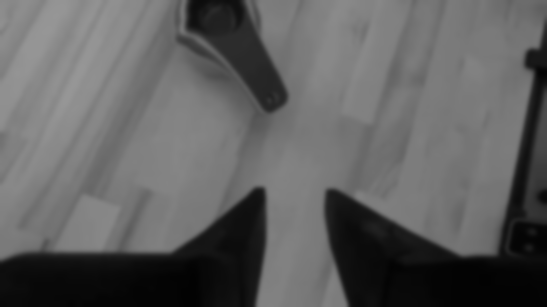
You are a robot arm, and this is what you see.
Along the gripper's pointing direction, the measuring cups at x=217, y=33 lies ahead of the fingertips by 18 cm.
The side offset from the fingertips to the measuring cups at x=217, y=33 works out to 6 cm left.
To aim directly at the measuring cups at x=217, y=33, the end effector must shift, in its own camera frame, up.
